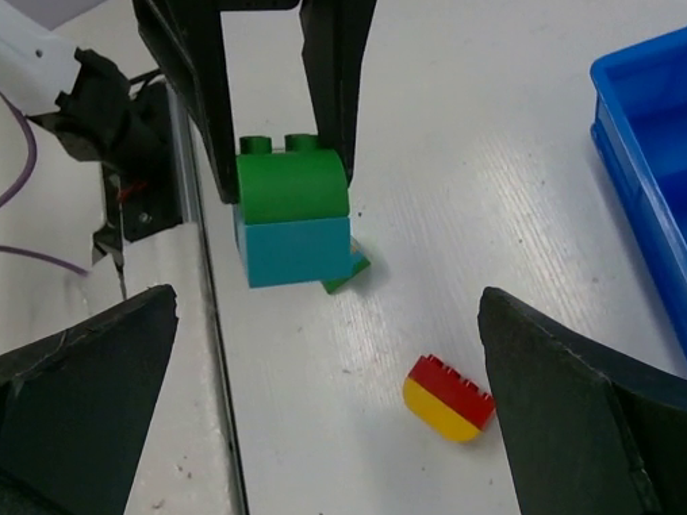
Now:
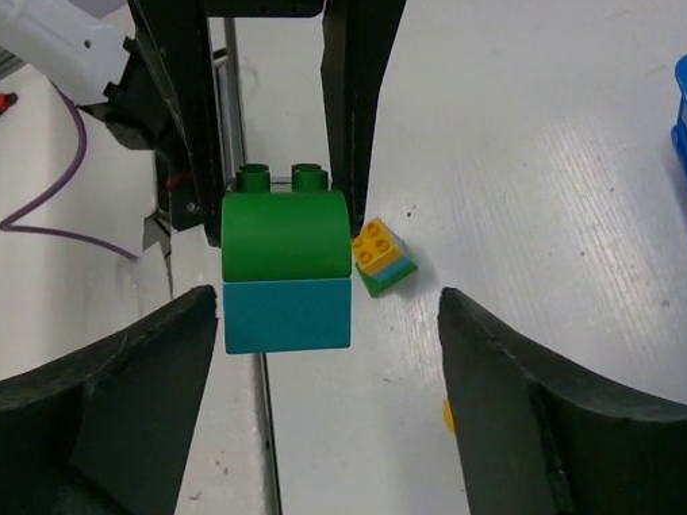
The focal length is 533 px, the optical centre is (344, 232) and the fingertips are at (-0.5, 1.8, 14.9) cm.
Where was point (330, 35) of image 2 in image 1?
[312, 21]
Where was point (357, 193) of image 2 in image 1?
[348, 151]
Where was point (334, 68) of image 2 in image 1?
[320, 46]
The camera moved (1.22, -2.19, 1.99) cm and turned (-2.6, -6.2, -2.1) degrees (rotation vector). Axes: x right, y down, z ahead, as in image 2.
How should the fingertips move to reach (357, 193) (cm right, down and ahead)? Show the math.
Match in image 1: (348, 151)
Lens distortion: small
Corrected for the turn = (348, 151) rotated by (2.6, 6.2, 2.1) degrees = (410, 127)
Disparity in y = 127 - 193 = -66 px
Pixels from centre = 127 - 232 = -105 px
Depth = (focal length * move down - pixels from centre * move ahead) / disparity = (533 * (-2.19) - (-105) * 1.99) / (-66) = (-1167.27 - (-208.95)) / (-66) = -958.32 / (-66) = 14.5 cm
Right of the camera = (x - centre x) * depth / focal length = (357 - 344) * 14.5 / 533 = 0.4 cm
Down from the camera = (y - centre y) * depth / focal length = (193 - 232) * 14.5 / 533 = -1.1 cm
From the fingertips = (right, down, depth) - fingertips = (0.4, -1.1, 14.5) - (-0.5, 1.8, 14.9) = (0.9, -2.9, -0.4) cm
Would closing now pinch that exact spot? no
